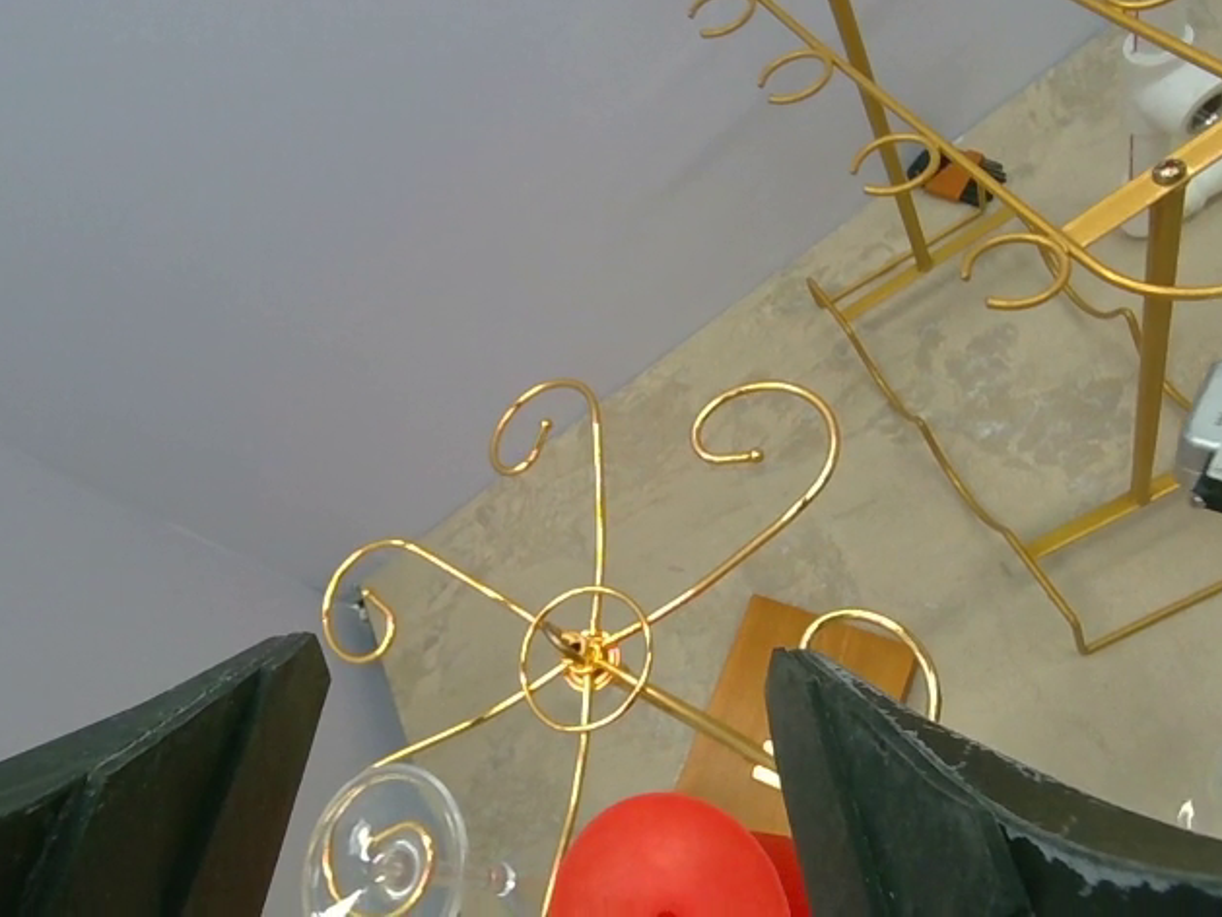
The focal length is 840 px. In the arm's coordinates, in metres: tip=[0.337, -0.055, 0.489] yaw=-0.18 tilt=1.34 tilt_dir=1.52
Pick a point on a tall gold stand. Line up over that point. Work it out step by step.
Tall gold stand: pixel (1153, 189)
Where the gripper would land: (899, 794)
Gap right in the image ≈ 0.156 m
Gap up in the image ≈ 0.168 m
Image right, in the arm's axes = (cos(yaw), sin(yaw)) = (cos(-0.18), sin(-0.18)) = (0.984, -0.179)
Image up, in the arm's axes = (-sin(yaw), cos(yaw)) = (0.179, 0.984)
Move = gap right × image right + gap up × image up = 0.156 × (0.984, -0.179) + 0.168 × (0.179, 0.984) = (0.184, 0.137) m
Goal = tip + move = (0.337, -0.055) + (0.184, 0.137) = (0.521, 0.082) m
Length of the move = √(0.184² + 0.137²) = 0.229 m
Lined up before moving (within 0.02 m)? 0.229 ≥ 0.02, so no
